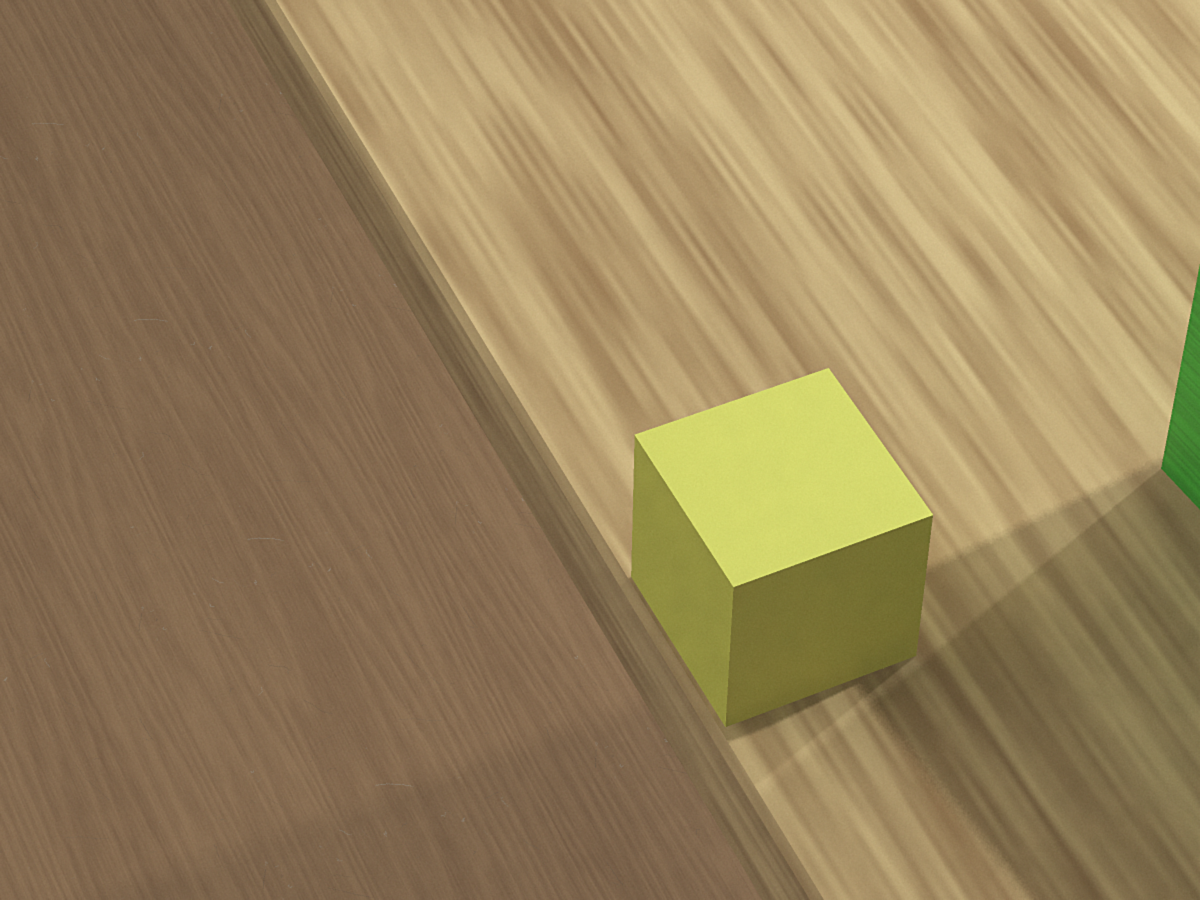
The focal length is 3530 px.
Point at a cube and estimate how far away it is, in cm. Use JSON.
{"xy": [778, 545], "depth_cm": 74.7}
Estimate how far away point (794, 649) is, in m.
0.765
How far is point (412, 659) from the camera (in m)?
1.914
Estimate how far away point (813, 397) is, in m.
0.776
